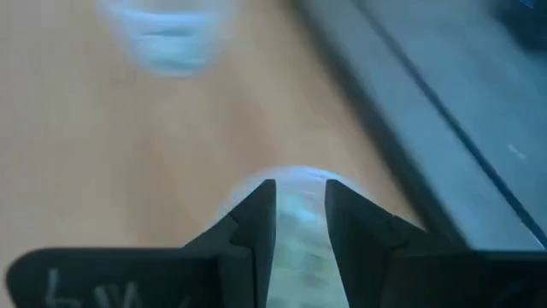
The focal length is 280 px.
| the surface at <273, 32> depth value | 0.330 metres |
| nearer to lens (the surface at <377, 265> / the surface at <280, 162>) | The surface at <377, 265> |
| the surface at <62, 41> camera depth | 0.265 metres |
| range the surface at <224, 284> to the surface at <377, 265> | 0.043 metres |
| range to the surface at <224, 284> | 0.036 metres |
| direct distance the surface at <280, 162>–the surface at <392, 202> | 0.115 metres |
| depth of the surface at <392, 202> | 0.267 metres |
